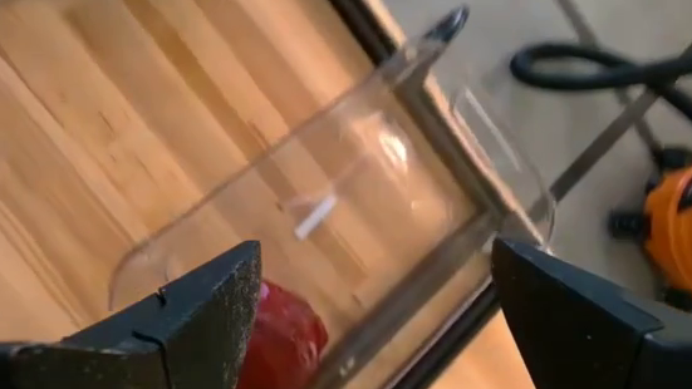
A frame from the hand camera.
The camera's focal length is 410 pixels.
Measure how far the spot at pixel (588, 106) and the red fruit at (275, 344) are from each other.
about 180.3 cm

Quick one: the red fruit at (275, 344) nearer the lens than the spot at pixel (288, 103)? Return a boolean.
true

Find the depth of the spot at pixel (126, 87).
about 29.9 cm

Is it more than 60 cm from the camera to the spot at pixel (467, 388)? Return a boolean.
false

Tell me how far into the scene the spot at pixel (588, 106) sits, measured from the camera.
about 166.2 cm

